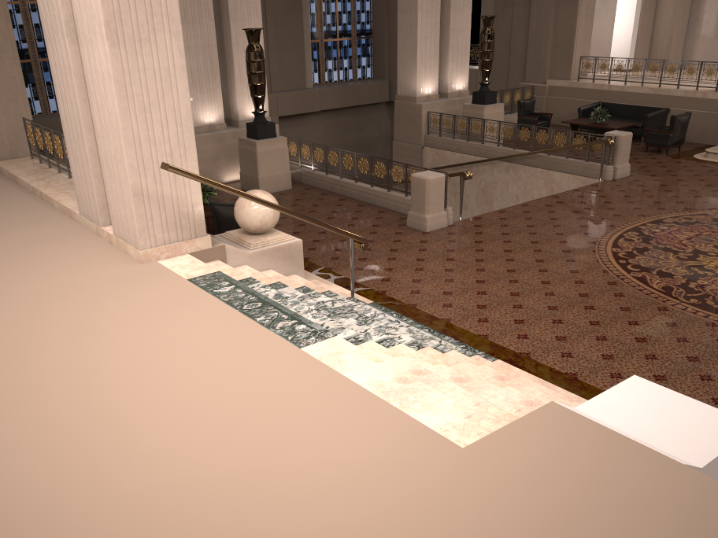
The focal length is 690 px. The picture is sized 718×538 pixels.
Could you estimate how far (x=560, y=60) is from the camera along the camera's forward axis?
19.3 metres

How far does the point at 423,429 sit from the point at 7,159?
9.52 m

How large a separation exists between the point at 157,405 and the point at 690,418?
3.25 m

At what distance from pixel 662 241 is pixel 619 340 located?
3488mm

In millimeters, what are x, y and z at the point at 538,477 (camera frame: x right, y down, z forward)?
(904, 1048, 3432)

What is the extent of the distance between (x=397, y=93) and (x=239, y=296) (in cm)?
1250

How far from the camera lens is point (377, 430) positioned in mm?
3851

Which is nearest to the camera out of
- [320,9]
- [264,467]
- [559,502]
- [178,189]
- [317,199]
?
[559,502]

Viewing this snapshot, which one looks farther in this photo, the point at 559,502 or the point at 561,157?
the point at 561,157

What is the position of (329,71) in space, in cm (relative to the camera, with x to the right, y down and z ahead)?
(-100, -656, 2391)

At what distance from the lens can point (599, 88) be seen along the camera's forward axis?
18264 millimetres

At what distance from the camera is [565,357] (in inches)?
263

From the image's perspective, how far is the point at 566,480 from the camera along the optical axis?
3.41 metres

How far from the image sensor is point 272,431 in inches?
152

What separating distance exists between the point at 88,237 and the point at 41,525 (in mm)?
4734

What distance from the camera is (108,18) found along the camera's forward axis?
590cm

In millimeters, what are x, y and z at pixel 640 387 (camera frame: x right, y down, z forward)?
(1853, 781, 4553)

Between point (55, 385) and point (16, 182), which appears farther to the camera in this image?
point (16, 182)

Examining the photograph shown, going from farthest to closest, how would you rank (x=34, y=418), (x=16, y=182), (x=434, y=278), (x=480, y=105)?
(x=480, y=105) → (x=16, y=182) → (x=434, y=278) → (x=34, y=418)

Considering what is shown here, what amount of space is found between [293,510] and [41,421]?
5.79 ft

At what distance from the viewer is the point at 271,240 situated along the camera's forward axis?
756 cm

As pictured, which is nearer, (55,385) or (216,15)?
(55,385)

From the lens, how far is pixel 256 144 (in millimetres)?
12607
